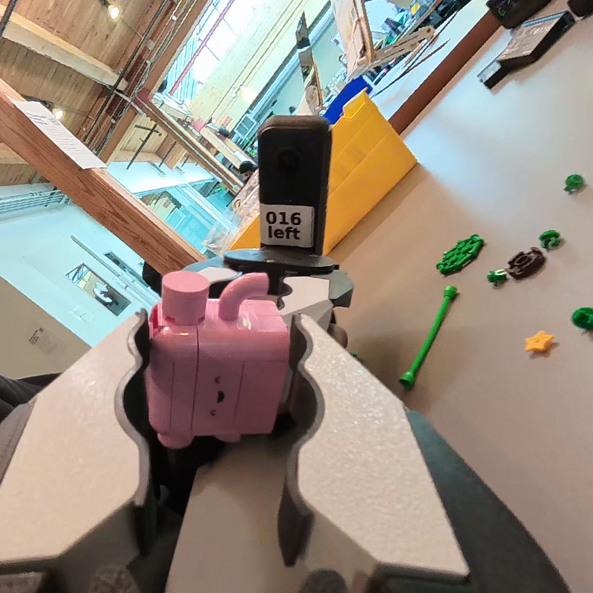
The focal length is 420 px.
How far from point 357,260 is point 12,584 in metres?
0.431

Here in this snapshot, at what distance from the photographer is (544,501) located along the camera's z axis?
5.22 inches

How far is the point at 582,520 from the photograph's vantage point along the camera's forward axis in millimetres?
122

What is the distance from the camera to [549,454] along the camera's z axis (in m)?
0.144

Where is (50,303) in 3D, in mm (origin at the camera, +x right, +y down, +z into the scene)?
(-2483, 80, 3849)

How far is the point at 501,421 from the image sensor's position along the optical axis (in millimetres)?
167

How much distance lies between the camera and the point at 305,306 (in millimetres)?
197

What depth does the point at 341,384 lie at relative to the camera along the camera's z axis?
0.100 meters

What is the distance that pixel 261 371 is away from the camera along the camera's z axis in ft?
0.468

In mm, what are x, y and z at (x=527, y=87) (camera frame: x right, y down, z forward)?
(191, -174, 440)

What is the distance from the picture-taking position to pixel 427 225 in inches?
14.94

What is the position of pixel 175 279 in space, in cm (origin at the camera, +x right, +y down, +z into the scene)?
(-4.1, -0.4, 13.6)

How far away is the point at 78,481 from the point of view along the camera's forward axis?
0.064m

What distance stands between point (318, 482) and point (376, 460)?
1.3cm
